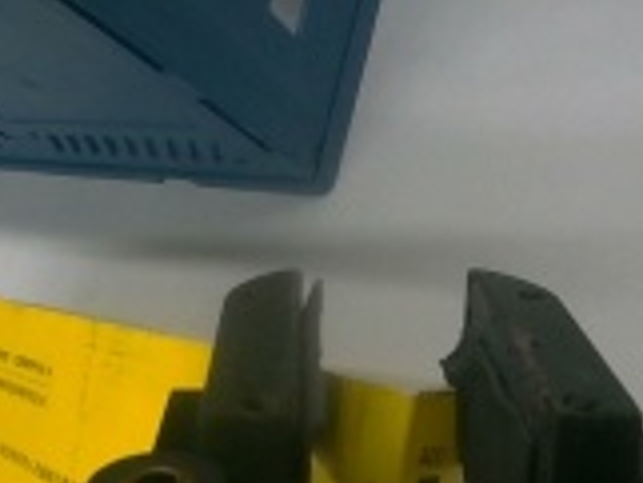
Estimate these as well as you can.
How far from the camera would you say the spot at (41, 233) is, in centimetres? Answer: 24.1
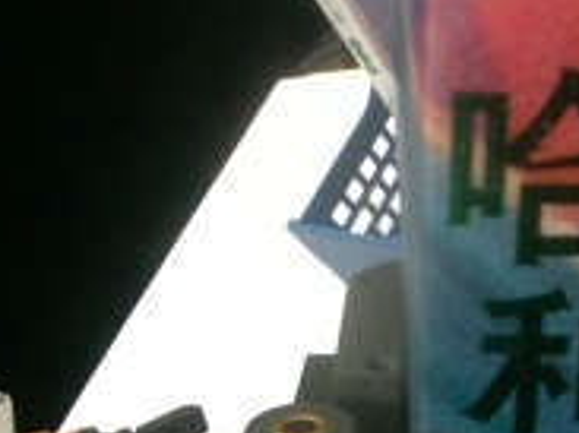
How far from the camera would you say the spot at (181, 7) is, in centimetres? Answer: 151.3
